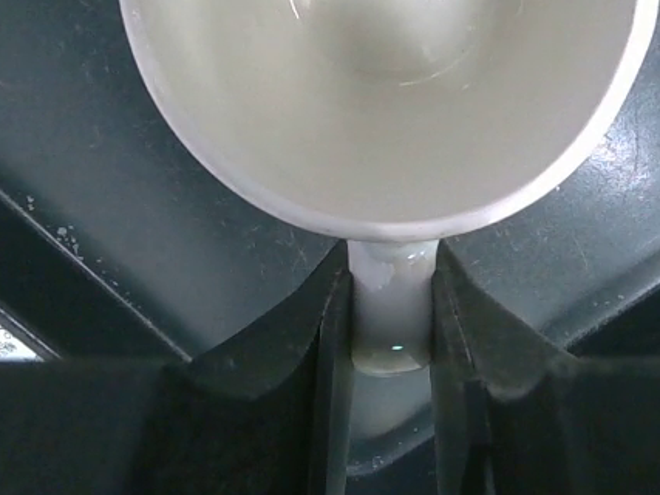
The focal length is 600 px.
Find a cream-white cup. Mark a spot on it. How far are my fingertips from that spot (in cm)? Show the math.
Where the fingertips would meet: pixel (391, 250), depth: about 14.9 cm
Cream-white cup: pixel (388, 13), depth: about 15.8 cm
Ahead = object depth - fingertip depth = 15.8 - 14.9 = 0.9 cm
Right of the fingertips: about -0.1 cm
Down from the fingertips: about -6.1 cm
Straight-line distance = sqrt(ahead^2 + right^2 + down^2) = sqrt(0.9^2 + (-0.1)^2 + (-6.1)^2) = 6.2 cm
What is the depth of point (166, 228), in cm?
19.3
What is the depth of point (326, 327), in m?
0.091
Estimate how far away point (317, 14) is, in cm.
15.6
